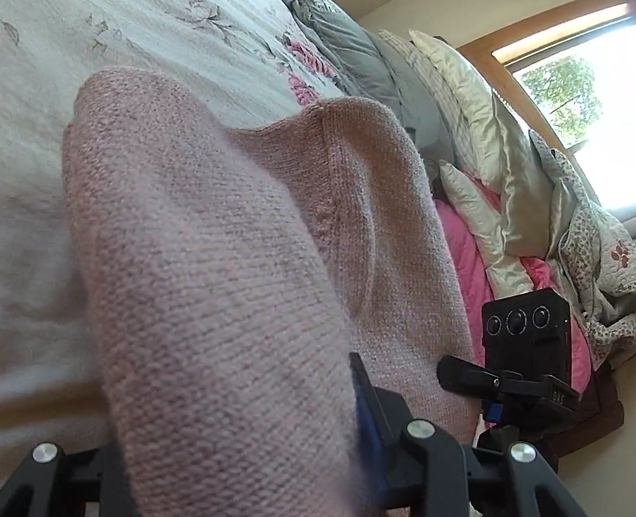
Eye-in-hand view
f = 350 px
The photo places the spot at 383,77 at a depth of 90 centimetres.
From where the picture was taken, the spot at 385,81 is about 90 centimetres away.
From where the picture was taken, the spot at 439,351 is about 18 centimetres away.
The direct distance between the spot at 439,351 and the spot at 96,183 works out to 17 centimetres.
